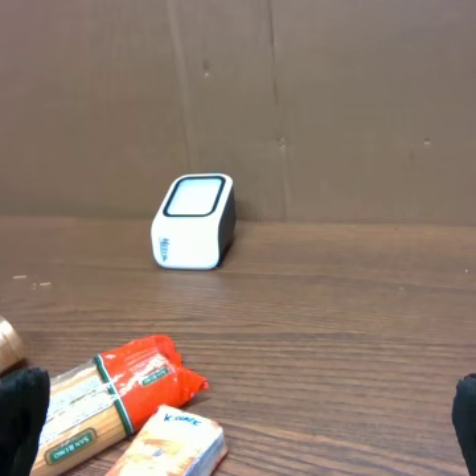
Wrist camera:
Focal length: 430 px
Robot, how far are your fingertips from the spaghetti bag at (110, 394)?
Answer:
10.0 inches
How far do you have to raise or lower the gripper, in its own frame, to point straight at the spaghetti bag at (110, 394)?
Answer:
down 6.5 inches
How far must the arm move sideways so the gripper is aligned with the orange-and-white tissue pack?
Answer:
left 1.9 inches
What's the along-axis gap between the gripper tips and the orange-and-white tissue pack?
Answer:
4.6 inches
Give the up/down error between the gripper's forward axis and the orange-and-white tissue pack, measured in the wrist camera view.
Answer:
down 6.4 inches
